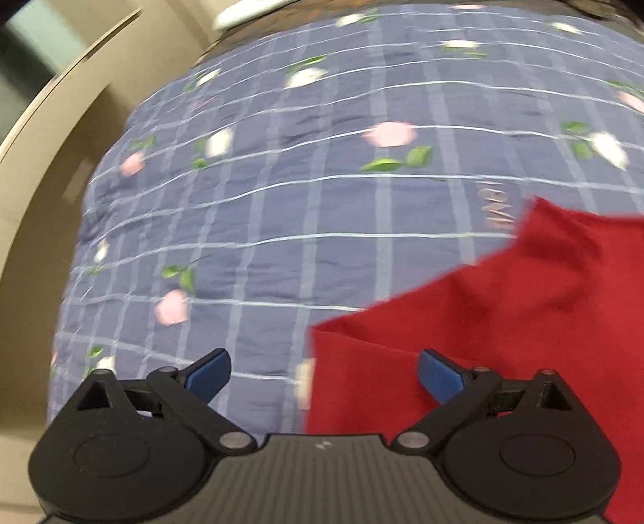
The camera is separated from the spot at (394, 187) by 277 millimeters.
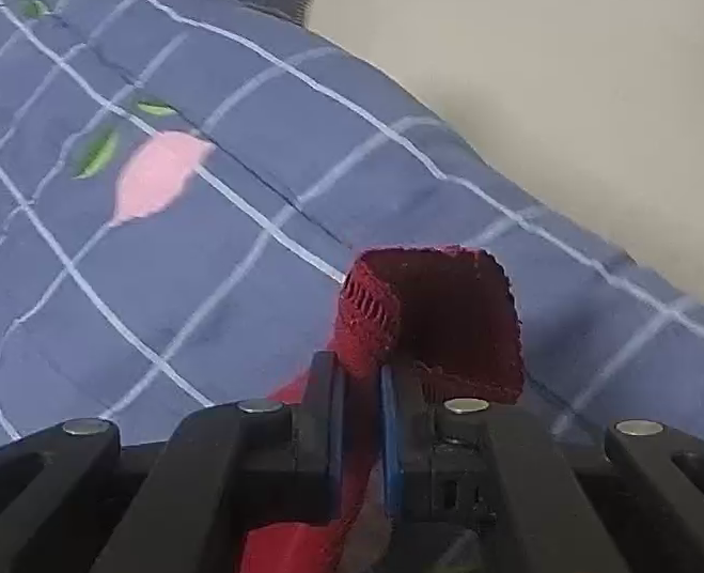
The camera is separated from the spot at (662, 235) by 834 millimeters.
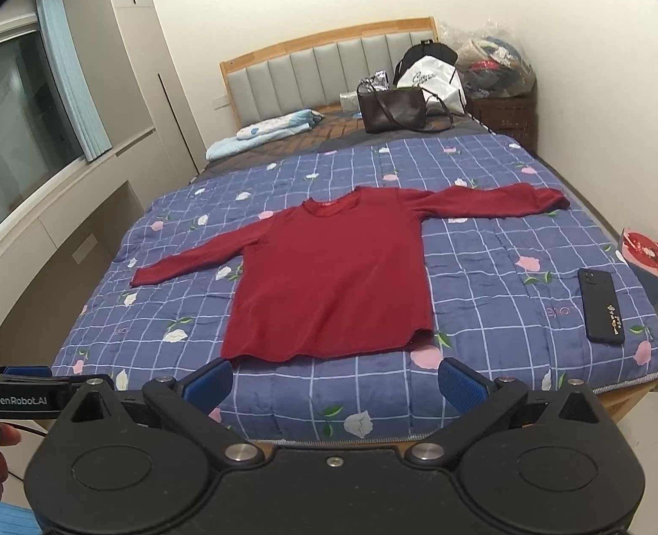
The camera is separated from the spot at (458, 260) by 580 millimeters.
